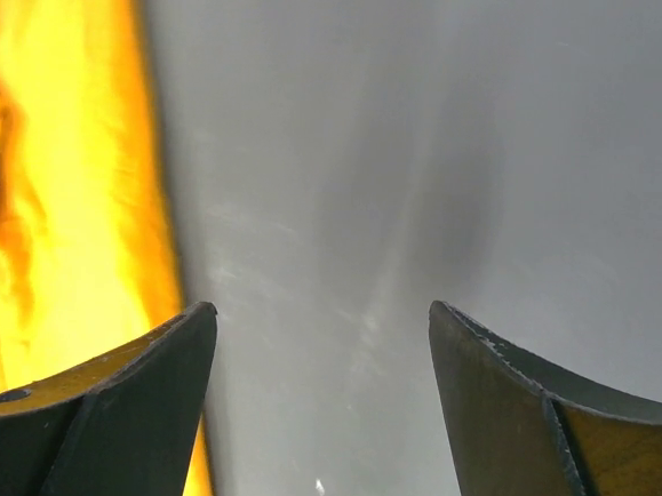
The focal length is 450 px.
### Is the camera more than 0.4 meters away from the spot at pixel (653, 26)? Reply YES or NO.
NO.

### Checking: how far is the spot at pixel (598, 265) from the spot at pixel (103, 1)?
0.243 meters.

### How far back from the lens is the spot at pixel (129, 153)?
0.213 meters.

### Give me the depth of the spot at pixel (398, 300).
0.208 meters.

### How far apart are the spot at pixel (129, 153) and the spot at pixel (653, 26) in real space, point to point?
0.223 meters.

